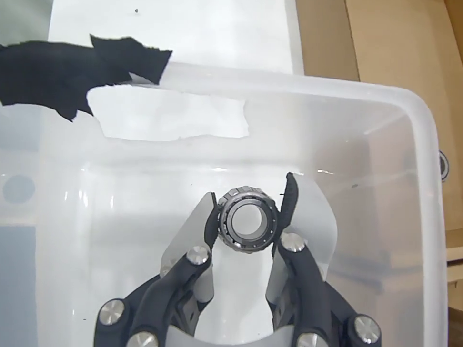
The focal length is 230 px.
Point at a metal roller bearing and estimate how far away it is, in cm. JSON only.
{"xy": [237, 198], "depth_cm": 12.3}
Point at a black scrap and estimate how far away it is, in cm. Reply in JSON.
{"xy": [55, 76], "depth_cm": 7.9}
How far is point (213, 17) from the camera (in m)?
0.194
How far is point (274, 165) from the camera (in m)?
0.185
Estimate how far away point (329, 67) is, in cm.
16.1
